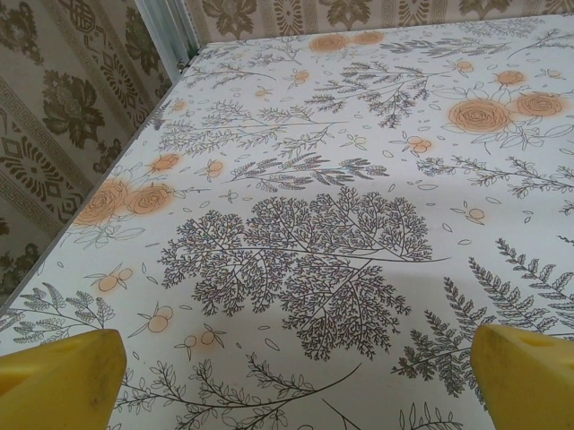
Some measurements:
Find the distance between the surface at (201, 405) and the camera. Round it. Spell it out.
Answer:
fifteen centimetres
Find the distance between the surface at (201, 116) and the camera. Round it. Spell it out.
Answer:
thirty-one centimetres
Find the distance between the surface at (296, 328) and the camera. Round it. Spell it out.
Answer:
seventeen centimetres
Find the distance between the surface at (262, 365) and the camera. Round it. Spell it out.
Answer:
sixteen centimetres
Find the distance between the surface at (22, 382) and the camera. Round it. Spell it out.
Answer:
seven centimetres
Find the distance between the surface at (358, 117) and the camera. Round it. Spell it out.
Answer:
twenty-seven centimetres
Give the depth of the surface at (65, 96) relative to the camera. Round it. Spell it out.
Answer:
thirty-two centimetres
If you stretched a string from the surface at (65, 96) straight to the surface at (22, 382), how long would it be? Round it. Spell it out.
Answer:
thirty-three centimetres
